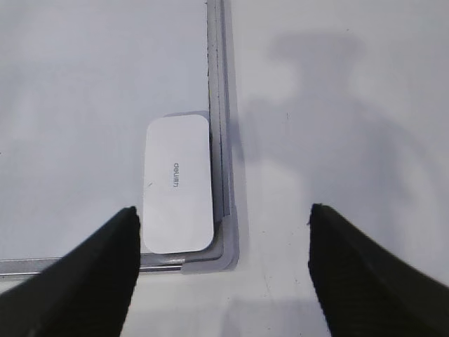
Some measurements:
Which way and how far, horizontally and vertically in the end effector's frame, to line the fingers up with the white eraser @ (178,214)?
In the gripper's frame, pointing the fingers straight at the white eraser @ (178,214) calls for a shift of 3.5 cm left and 9.3 cm down.

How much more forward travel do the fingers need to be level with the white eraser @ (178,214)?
The gripper's remaining advance to be level with the white eraser @ (178,214) is 14.7 cm.

